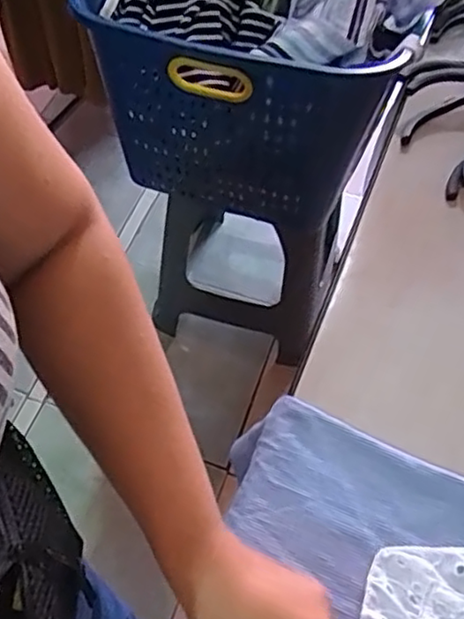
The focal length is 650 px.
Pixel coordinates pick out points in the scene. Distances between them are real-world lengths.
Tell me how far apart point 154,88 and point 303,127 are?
19.5 cm

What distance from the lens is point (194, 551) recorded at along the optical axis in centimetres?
35.7

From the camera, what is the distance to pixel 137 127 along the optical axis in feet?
2.935

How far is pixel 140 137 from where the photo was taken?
913 mm

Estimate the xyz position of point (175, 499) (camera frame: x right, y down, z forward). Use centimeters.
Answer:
(-3.3, 10.6, 36.3)

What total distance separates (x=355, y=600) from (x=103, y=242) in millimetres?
295

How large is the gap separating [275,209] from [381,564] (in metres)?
0.585

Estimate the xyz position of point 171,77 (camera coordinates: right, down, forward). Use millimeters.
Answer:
(-77, -283, 790)

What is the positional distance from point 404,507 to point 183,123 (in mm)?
563

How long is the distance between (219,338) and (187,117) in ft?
2.014

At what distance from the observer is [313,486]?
19.26 inches

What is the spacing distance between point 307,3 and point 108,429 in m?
0.704

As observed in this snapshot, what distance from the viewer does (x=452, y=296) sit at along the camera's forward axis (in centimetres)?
61.0

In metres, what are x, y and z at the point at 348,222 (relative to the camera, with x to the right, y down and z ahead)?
(0.276, -0.213, 1.633)

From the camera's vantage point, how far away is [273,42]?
2.774 feet

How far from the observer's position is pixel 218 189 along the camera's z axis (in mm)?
940

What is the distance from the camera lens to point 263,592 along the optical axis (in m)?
0.364

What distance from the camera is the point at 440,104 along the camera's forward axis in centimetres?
71.7
